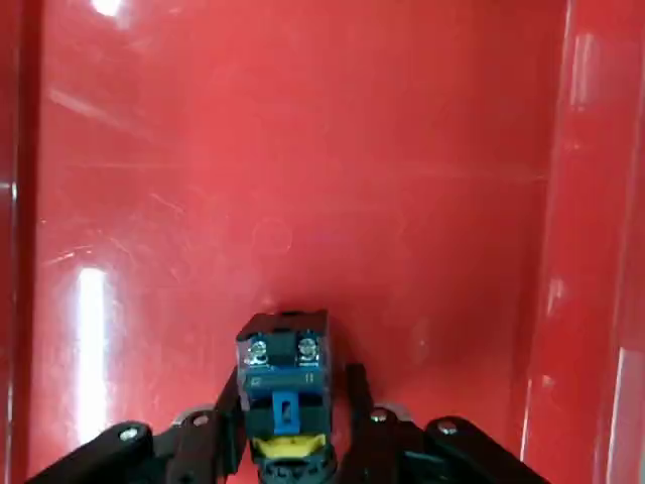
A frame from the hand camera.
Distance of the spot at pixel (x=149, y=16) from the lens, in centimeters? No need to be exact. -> 15 cm
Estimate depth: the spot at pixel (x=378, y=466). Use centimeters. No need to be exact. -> 8 cm
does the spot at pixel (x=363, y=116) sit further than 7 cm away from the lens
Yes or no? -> Yes
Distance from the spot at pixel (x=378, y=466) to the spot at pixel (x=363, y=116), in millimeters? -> 121 mm
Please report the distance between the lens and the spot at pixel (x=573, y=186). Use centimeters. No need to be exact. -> 14 cm
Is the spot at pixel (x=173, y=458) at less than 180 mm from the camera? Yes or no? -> Yes
